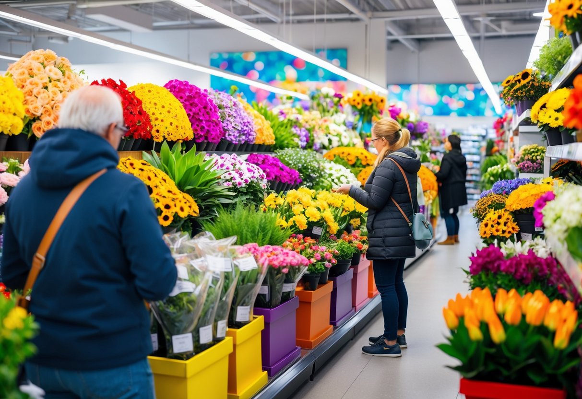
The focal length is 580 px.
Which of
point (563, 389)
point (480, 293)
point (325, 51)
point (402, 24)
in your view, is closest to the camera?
point (563, 389)

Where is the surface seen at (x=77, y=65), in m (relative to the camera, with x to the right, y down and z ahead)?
(-6.30, -3.94, 17.11)

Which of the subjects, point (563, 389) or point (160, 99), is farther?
point (160, 99)

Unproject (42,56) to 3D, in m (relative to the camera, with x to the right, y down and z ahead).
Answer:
(-1.39, -0.80, 3.26)

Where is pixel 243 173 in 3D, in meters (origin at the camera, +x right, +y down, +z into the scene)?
(-0.33, -0.17, 3.96)

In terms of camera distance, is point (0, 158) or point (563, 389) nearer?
point (563, 389)

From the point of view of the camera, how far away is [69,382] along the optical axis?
184 cm

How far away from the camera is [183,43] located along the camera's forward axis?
1631cm

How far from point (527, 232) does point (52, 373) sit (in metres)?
2.97

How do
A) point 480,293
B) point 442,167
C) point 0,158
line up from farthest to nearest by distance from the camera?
point 442,167, point 0,158, point 480,293

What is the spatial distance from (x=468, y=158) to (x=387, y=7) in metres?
6.98

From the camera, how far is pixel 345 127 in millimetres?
7289

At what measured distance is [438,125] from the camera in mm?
18312

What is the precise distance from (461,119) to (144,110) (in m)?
16.4

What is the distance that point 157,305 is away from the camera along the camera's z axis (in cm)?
236

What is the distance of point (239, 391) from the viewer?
2.91m

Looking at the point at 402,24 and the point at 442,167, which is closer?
the point at 442,167

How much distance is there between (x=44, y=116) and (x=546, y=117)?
2.96m

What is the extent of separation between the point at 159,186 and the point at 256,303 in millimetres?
876

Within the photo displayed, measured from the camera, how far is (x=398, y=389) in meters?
3.68

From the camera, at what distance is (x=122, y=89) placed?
11.5ft

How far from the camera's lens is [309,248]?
3.80 m

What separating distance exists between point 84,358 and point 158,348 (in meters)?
0.76
